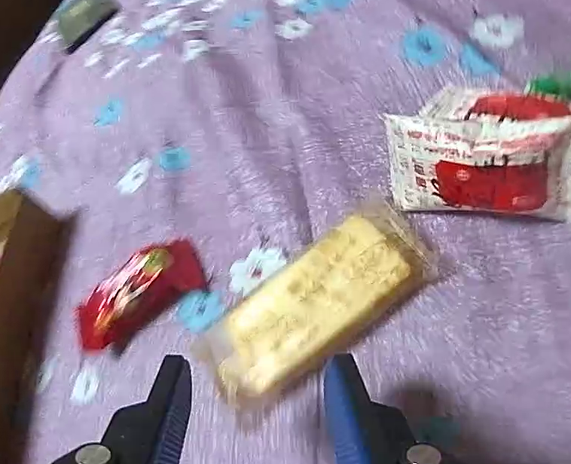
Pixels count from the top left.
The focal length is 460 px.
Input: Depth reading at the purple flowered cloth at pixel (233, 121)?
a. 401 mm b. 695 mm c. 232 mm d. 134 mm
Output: c
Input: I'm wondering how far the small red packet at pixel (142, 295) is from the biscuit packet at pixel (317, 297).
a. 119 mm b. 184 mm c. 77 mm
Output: c
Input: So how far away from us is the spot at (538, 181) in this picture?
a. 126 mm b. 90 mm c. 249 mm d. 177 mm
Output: a
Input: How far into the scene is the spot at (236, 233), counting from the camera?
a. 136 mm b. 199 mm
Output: b
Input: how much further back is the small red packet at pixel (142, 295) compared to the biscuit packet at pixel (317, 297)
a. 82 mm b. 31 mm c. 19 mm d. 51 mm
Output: b
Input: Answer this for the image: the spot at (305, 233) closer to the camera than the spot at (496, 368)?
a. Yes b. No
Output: b
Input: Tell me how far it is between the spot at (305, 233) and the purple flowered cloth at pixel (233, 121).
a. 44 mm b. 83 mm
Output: b
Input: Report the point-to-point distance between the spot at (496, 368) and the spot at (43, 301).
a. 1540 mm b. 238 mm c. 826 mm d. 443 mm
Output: b
